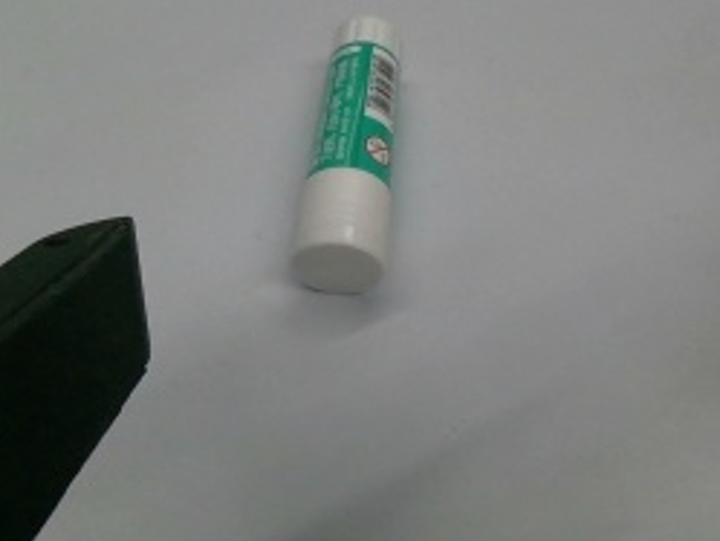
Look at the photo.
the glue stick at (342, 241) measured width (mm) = 22
